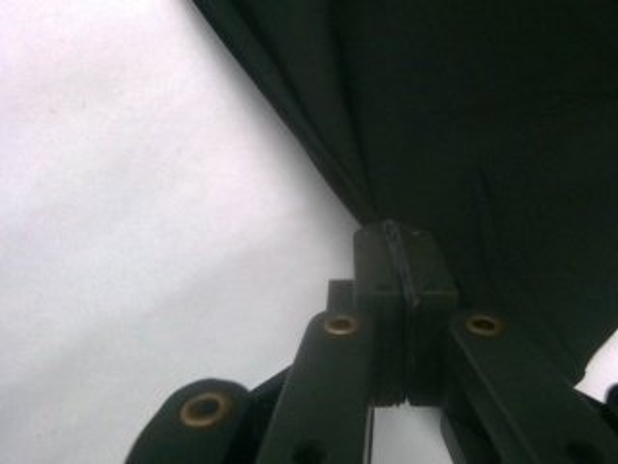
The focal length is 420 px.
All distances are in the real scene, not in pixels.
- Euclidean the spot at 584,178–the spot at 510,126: 0.034 meters.
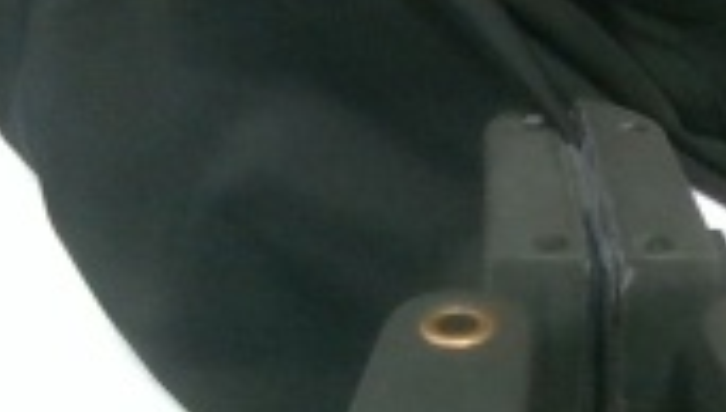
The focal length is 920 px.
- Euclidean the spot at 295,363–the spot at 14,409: 0.047 meters.
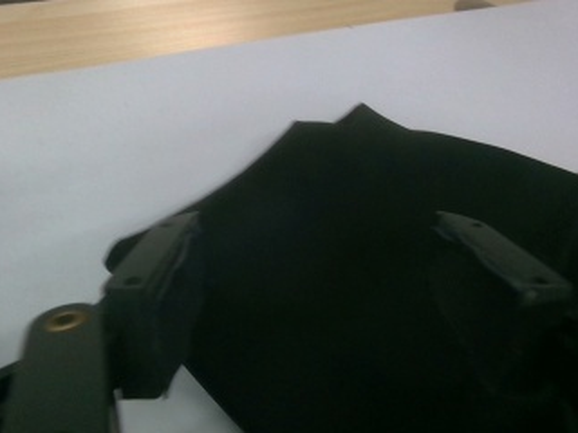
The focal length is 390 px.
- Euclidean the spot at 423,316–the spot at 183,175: 0.113 meters.
